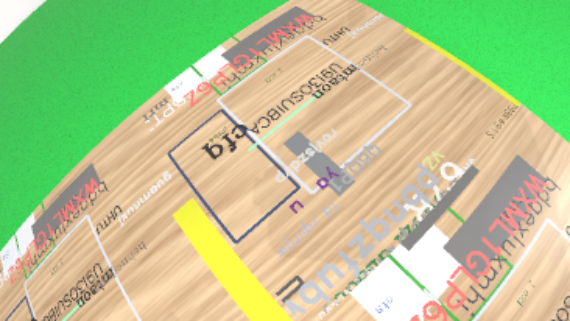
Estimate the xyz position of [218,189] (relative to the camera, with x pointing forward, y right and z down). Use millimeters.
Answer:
(230, -46, 20)

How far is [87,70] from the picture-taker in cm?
196.5

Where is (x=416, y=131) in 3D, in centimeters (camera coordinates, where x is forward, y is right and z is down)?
(22.2, 9.2, -2.1)

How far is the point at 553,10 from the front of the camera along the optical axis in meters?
1.496

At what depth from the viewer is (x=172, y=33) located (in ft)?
6.291

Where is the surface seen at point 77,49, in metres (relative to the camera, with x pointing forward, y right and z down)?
(2.167, -1.617, -0.874)

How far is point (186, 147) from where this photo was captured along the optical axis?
0.834 feet

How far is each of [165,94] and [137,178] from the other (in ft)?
0.274

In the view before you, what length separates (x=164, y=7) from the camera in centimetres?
211.8

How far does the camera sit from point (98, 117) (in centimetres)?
169.8

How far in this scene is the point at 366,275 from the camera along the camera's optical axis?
0.601 feet

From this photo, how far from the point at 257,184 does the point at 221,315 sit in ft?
0.293

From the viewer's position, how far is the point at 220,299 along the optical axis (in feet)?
0.633

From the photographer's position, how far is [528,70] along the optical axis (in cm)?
131.0

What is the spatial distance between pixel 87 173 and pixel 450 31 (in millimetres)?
1750
